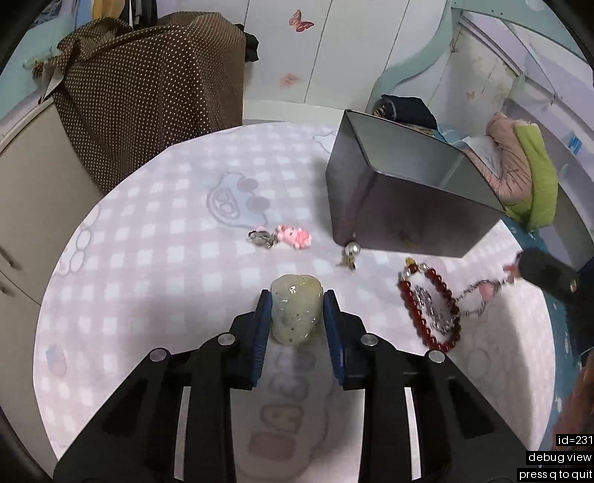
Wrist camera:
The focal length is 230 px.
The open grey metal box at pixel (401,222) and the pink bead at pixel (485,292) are 5.1 in apart.
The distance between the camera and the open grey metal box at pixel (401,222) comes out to 5.6 in.
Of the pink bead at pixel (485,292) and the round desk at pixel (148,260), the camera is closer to the round desk.
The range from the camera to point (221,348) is 2.8 in.
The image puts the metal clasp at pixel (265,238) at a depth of 6.2 in.
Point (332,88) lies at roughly 42.3 in from the camera.
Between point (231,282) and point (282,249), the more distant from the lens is point (282,249).
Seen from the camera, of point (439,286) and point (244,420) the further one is point (439,286).
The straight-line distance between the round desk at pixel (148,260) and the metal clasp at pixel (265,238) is 3.3 in.
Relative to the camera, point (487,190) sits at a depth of 6.0 in.
